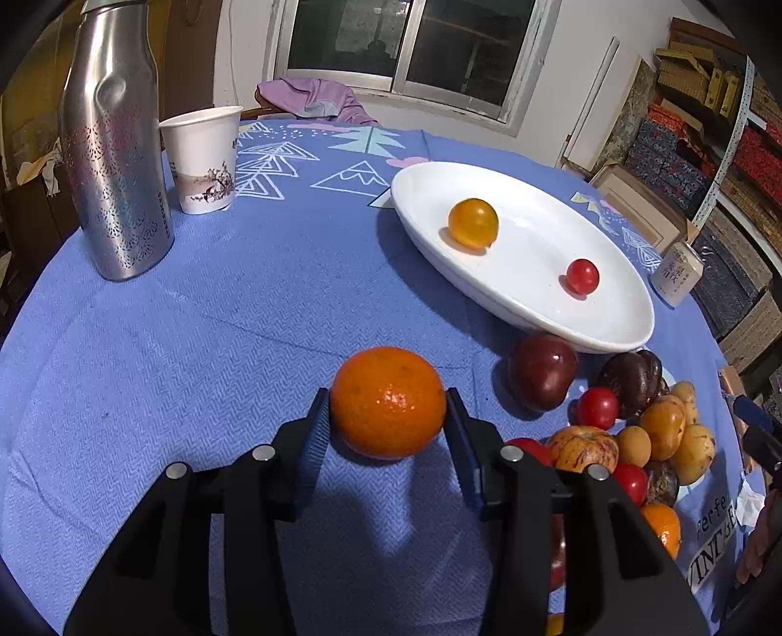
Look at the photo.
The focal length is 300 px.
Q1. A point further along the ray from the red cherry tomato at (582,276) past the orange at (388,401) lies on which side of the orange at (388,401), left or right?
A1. Left

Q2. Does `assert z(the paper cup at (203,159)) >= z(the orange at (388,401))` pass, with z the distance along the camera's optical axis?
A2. Yes

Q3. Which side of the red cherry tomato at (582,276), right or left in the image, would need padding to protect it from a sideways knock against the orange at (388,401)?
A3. Left

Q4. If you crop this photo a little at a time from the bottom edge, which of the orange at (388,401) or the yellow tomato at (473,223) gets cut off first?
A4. The orange

